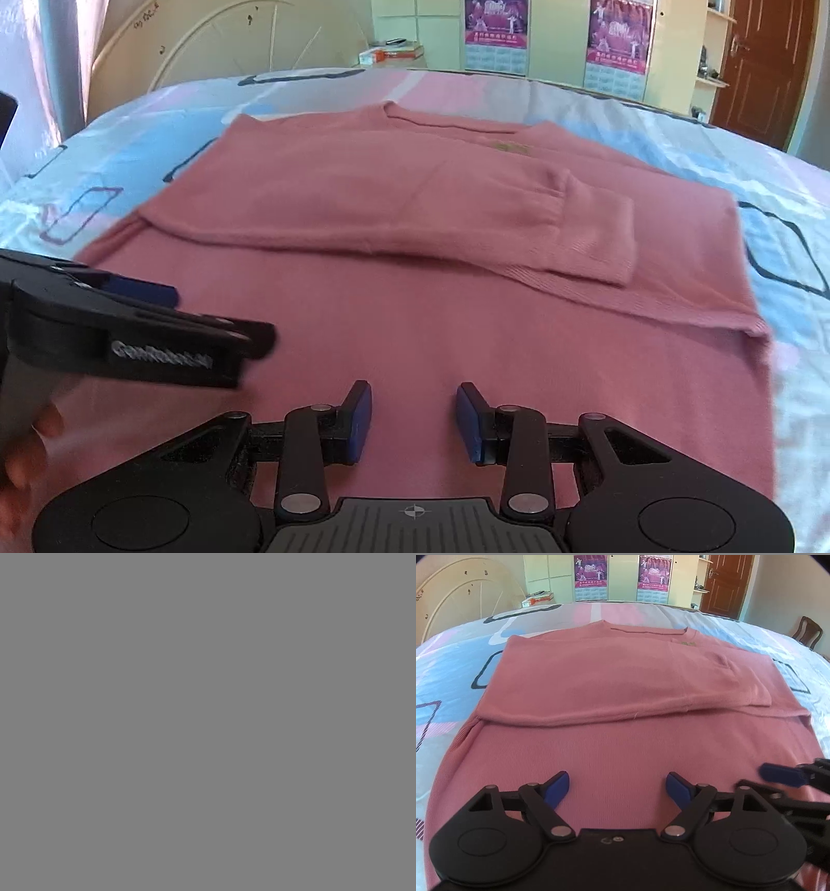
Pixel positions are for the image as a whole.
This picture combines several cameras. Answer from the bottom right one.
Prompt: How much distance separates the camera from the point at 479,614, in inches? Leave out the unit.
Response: 36.4

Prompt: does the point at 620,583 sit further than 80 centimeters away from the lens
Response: Yes

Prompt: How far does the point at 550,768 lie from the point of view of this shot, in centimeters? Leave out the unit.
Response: 15.4

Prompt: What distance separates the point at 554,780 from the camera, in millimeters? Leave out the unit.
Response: 118

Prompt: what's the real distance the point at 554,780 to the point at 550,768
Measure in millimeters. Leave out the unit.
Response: 40

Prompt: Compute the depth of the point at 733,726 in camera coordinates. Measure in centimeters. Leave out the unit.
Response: 18.9

